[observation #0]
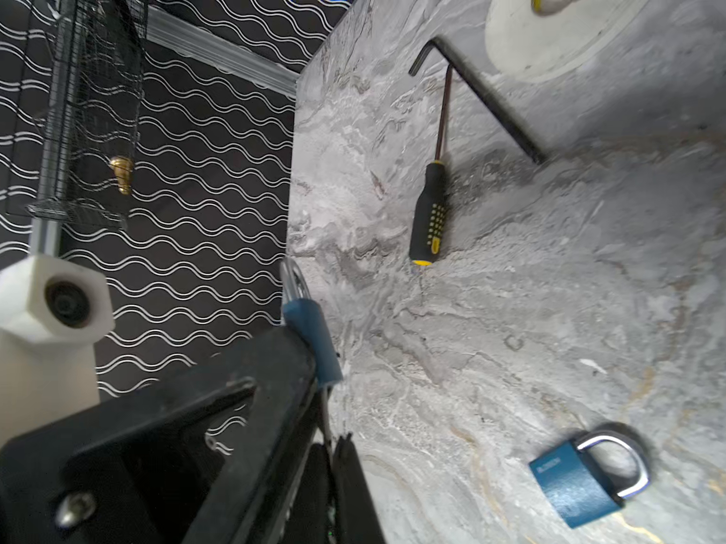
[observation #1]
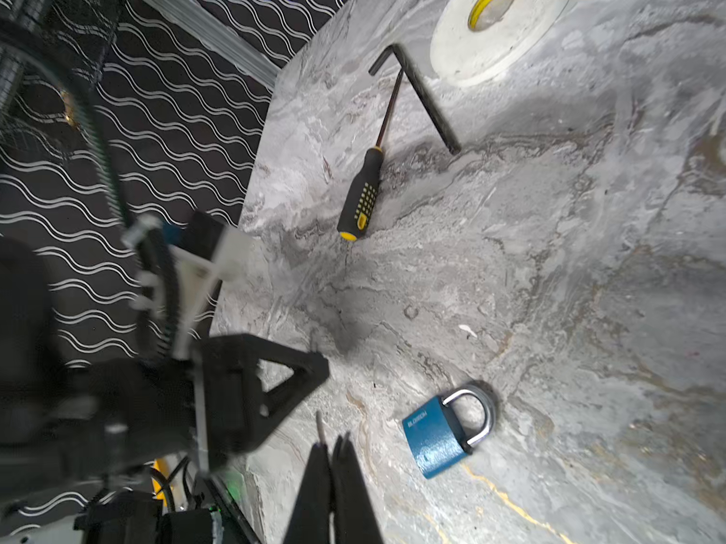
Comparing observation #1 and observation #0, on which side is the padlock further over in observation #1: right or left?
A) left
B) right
A) left

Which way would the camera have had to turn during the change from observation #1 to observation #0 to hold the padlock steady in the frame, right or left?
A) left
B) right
B) right

